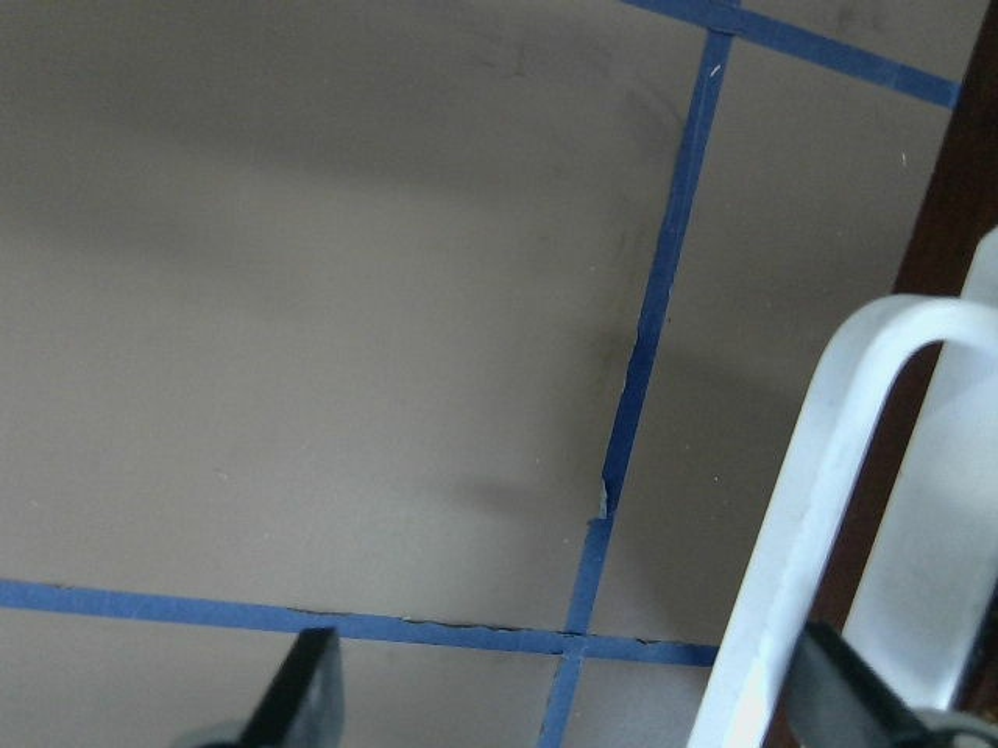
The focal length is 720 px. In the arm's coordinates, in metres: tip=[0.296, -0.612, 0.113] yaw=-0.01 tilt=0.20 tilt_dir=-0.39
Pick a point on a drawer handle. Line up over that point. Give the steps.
Drawer handle: at (811, 515)
Going straight down, the gripper lands at: (478, 479)
Gap right in the image: about 0.043 m
Gap up in the image: about 0.035 m (as if seen from straight overhead; perspective puts the point's pixel below the landing spot)
Image right, in the arm's axes = (cos(yaw), sin(yaw)) = (cos(-0.01), sin(-0.01)) = (1.000, -0.010)
Image up, in the arm's axes = (-sin(yaw), cos(yaw)) = (0.010, 1.000)
Move = gap right * image right + gap up * image up = 0.043 * (1.000, -0.010) + 0.035 * (0.010, 1.000) = (0.043, 0.035) m
Goal = tip + move = (0.296, -0.612) + (0.043, 0.035) = (0.339, -0.577) m
Distance to move = sqrt(0.043^2 + 0.035^2) = 0.055 m
Lined up before the move (within 0.02 m)? 0.055 >= 0.02, so no
